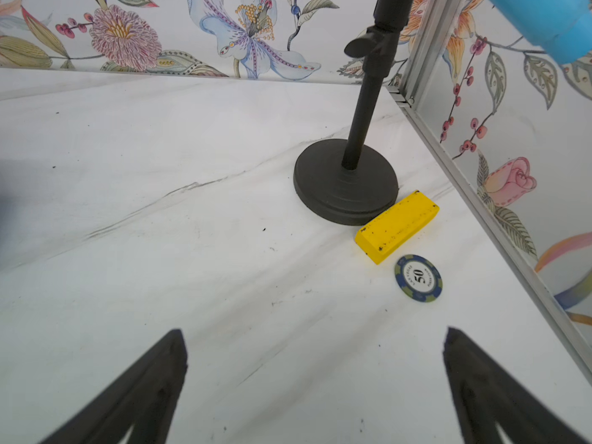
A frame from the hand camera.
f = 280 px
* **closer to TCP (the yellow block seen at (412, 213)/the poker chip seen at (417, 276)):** The poker chip
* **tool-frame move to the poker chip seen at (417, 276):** Right: 0.088 m; down: 0.083 m; forward: 0.125 m
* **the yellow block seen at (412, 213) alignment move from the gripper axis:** Right: 0.093 m; down: 0.054 m
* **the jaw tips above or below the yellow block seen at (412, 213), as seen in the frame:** Below
